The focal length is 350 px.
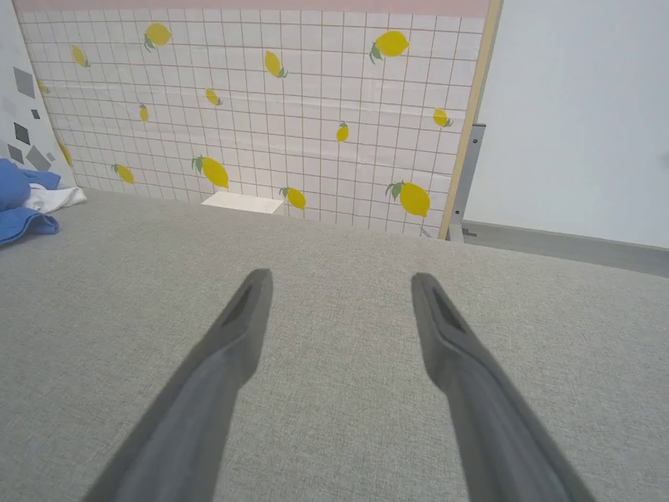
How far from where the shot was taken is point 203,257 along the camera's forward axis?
1.161ft

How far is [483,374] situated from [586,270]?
1.278 feet

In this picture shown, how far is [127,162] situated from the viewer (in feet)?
3.205

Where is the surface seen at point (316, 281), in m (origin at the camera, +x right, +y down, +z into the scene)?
(-0.016, 0.029, 0.328)

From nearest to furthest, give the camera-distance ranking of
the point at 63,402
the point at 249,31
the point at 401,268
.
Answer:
1. the point at 63,402
2. the point at 401,268
3. the point at 249,31

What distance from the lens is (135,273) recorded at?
329 millimetres

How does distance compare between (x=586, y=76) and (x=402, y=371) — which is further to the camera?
(x=586, y=76)

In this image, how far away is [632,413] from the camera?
235 millimetres

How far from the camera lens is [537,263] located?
1.258ft

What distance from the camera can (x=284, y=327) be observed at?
280 millimetres

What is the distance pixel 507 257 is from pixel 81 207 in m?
0.533

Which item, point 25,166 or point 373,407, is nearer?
point 373,407

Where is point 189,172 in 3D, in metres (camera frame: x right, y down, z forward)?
(-0.390, -0.211, 0.939)

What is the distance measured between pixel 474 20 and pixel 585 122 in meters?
0.390

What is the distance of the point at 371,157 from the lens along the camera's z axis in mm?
788

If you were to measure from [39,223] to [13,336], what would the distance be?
0.178m

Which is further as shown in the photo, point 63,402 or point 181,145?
point 181,145

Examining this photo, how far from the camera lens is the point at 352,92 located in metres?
0.728

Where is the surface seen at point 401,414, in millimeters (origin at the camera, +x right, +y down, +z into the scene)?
(43, 105, 225)

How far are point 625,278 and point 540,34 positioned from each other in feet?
2.042

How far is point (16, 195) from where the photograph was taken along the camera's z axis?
39.4 centimetres

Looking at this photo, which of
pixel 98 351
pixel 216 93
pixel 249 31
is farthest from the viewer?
pixel 216 93

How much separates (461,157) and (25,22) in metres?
1.117
